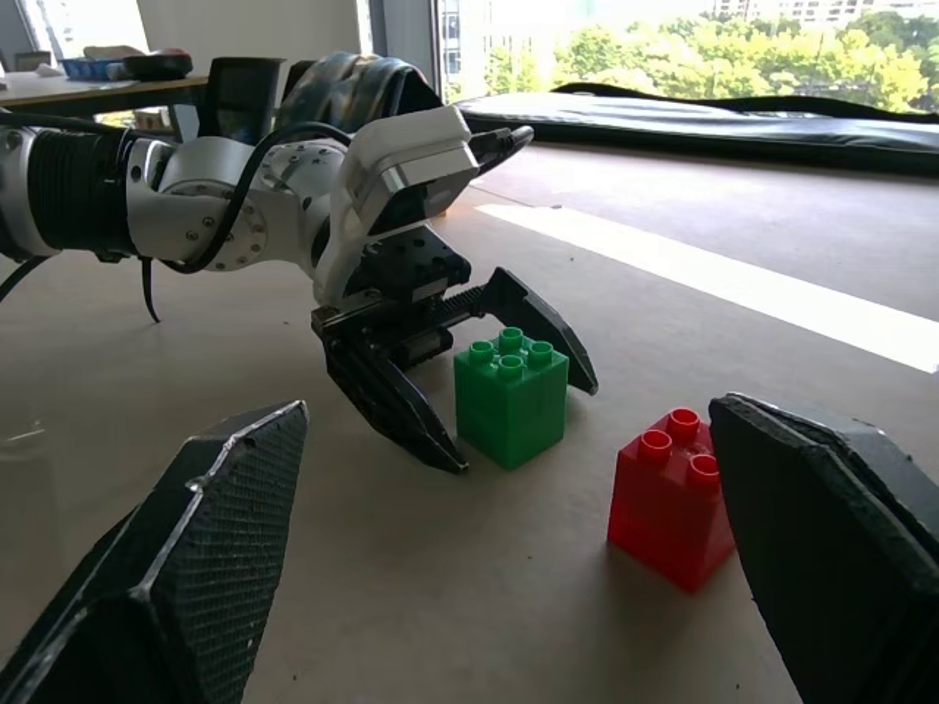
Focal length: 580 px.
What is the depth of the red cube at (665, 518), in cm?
17.0
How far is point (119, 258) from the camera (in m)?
0.294
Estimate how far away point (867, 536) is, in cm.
6.1
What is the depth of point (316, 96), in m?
1.024
